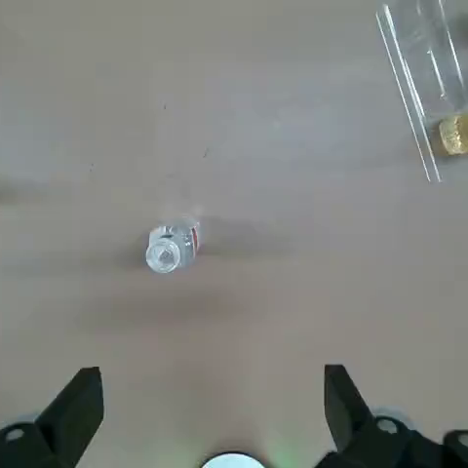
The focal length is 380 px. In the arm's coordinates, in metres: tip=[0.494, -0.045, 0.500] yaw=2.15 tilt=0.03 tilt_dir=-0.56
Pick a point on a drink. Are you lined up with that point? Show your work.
Drink: at (168, 248)
Spot straight below the gripper: (240, 230)
Offset right in the image ~ -0.085 m
Offset up in the image ~ 0.000 m
Image right, in the arm's axes = (cos(yaw), sin(yaw)) = (cos(2.15), sin(2.15)) = (-0.547, 0.837)
Image up, in the arm's axes = (-sin(yaw), cos(yaw)) = (-0.837, -0.547)
Move = offset right * image right + offset up * image up = -0.085 * (-0.547, 0.837) + 0.000 * (-0.837, -0.547) = (0.046, -0.071) m
Goal = tip + move = (0.494, -0.045) + (0.046, -0.071) = (0.540, -0.116) m
Distance to move = sqrt(0.046**2 + (-0.071)**2) = 0.085 m
Lined up (within 0.02 m)? 0.085 >= 0.02, so no
